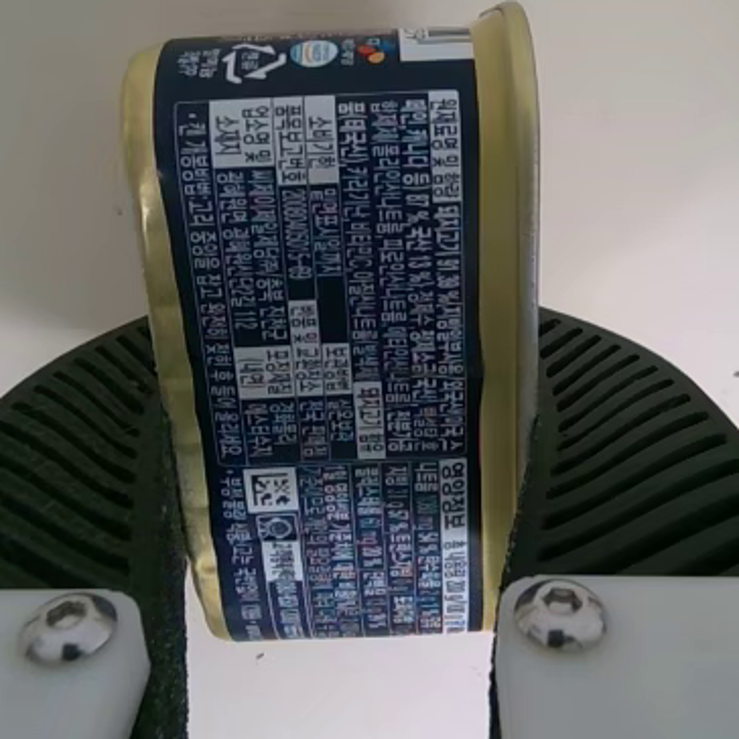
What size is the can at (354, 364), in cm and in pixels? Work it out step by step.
Physical size ≈ 7.9 cm
Endpoints: (320, 34), (383, 636)
Size in pixels = √((383 − 320)² + (636 − 34)²) = 605 px
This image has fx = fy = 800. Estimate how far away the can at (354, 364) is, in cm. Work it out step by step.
Depth = focal length × physical size ÷ size in pixels = 800 × 7.9 ÷ 605 = 10.4 cm
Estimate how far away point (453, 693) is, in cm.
20.5
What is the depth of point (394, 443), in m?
0.100
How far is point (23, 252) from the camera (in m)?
0.154
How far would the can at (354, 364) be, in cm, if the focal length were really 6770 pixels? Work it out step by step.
Depth = focal length × physical size ÷ size in pixels = 6770 × 7.9 ÷ 605 = 88.4 cm
